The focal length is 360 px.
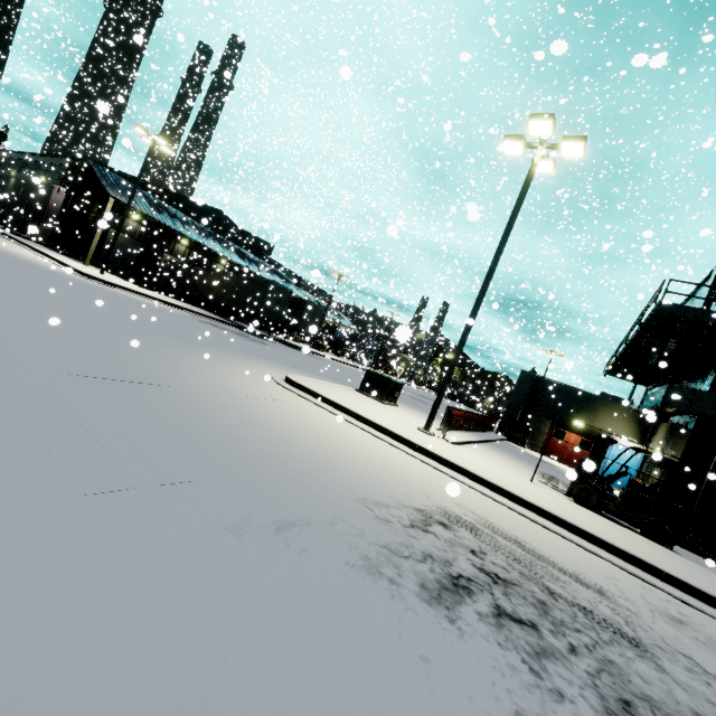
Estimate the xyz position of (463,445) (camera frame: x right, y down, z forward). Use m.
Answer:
(3.91, 3.24, 13.23)

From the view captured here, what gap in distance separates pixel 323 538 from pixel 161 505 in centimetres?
148

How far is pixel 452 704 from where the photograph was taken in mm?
2195

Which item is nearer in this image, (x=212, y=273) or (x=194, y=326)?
(x=194, y=326)

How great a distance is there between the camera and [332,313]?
65.2 m

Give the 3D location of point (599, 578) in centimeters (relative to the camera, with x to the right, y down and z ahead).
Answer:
(364, 334, 541)

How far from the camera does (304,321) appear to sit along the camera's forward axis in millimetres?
32656

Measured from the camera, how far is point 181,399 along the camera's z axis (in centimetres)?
586

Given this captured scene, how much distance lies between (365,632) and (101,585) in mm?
1695

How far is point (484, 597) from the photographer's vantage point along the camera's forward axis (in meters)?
3.57

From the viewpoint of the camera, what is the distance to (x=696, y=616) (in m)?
5.48

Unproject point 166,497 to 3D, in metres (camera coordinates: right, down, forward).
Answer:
(-1.67, 1.21, 3.11)

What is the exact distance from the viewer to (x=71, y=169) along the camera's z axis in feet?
99.1

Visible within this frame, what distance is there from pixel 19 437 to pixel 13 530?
1.30 metres

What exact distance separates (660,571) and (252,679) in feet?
25.5

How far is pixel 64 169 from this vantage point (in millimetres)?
31547

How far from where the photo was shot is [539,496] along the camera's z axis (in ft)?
28.2

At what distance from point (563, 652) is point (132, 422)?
5020 millimetres

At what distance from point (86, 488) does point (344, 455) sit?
414cm

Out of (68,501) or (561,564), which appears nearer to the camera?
(68,501)

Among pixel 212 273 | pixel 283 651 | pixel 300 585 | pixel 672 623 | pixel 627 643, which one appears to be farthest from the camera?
pixel 212 273

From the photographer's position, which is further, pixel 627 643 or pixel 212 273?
pixel 212 273

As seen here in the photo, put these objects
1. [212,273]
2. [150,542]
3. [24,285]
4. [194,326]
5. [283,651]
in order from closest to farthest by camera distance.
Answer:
[283,651] < [150,542] < [24,285] < [194,326] < [212,273]
